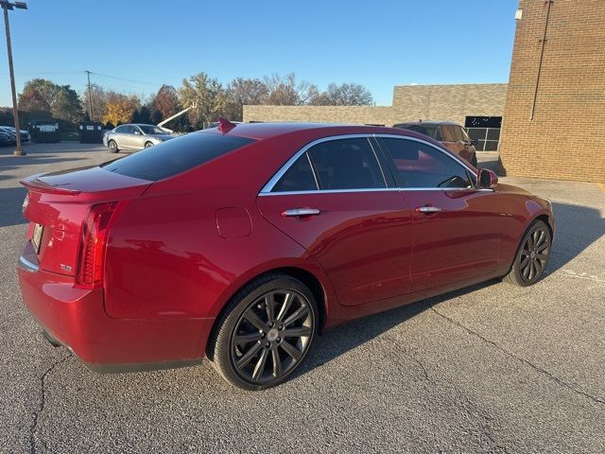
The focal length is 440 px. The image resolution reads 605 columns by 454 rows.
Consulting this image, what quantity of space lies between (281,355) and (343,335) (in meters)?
0.82

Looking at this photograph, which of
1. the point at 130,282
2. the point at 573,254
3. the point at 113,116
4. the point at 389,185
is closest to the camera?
the point at 130,282

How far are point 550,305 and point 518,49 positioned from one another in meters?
13.0

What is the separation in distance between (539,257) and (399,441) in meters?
3.43

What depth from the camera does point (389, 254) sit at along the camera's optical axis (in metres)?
3.35

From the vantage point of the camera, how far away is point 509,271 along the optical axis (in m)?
4.74

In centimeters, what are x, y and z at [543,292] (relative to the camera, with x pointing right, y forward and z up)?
(260, 477, -71)

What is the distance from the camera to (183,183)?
2570 millimetres

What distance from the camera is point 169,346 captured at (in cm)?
251

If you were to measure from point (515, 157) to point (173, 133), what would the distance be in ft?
63.6

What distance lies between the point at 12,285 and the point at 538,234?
557 centimetres

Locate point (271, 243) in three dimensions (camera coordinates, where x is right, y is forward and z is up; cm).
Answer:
(-19, 267, -10)

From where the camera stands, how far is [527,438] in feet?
8.19

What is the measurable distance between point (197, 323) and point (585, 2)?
16.0 m

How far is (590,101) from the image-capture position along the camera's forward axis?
1377 centimetres

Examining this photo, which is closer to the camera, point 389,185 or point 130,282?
point 130,282

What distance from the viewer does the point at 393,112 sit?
131 ft

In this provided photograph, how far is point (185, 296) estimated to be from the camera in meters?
2.45

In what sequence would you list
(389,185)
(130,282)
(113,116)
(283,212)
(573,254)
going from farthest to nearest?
1. (113,116)
2. (573,254)
3. (389,185)
4. (283,212)
5. (130,282)

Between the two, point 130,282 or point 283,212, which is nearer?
point 130,282

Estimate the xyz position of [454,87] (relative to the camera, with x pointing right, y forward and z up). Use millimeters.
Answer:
(12668, 36781, 11642)

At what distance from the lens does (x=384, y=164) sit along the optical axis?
348cm

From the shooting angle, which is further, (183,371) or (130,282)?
(183,371)
